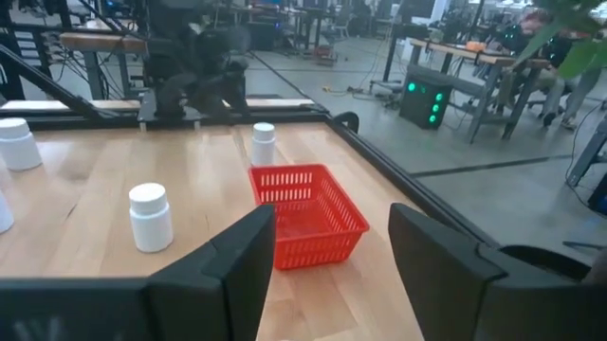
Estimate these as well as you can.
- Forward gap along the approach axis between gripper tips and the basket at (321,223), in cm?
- 27.3 cm
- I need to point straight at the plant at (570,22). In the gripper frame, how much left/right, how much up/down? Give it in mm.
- 128 mm right / 73 mm up
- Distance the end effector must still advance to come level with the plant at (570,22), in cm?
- 7.9 cm
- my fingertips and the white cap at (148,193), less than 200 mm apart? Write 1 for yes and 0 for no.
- 0
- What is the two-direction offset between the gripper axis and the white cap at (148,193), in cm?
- 17.8 cm left / 8.3 cm down
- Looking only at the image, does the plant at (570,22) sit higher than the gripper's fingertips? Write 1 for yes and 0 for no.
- 1
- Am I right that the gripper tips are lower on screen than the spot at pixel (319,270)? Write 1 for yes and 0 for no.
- 0
